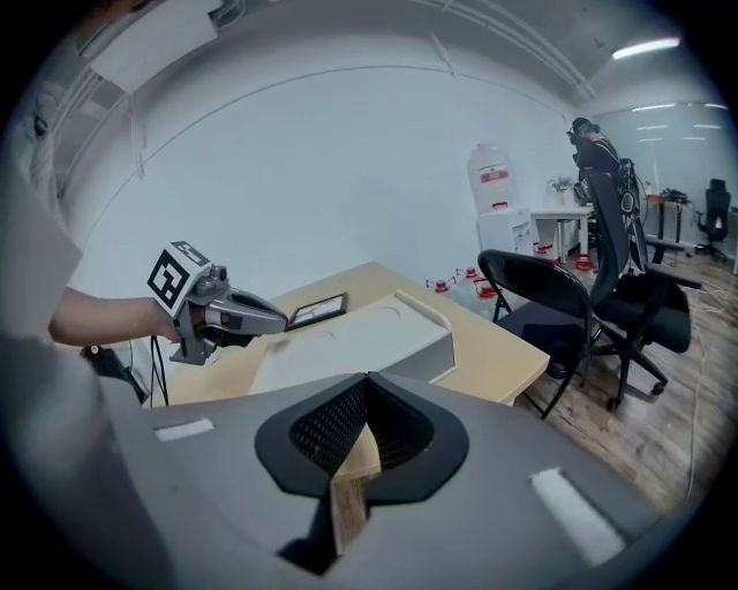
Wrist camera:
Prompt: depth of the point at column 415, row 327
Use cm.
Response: 20.8

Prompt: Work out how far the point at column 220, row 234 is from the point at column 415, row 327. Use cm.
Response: 116.4

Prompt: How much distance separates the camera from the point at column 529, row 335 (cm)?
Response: 53.3

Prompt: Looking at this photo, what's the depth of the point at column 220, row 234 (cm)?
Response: 80.1

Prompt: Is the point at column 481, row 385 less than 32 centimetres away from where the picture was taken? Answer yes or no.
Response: yes

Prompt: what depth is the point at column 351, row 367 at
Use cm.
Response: 18.0

